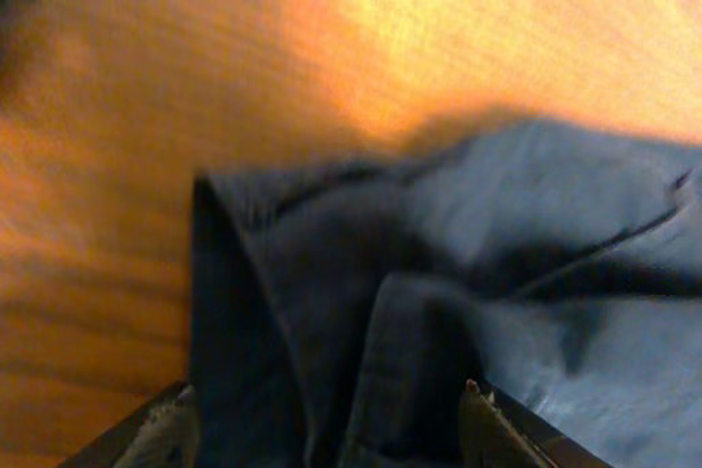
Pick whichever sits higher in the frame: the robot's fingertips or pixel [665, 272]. Pixel [665, 272].
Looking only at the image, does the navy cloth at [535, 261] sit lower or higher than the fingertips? Higher.
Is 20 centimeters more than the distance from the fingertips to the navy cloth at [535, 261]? Yes.
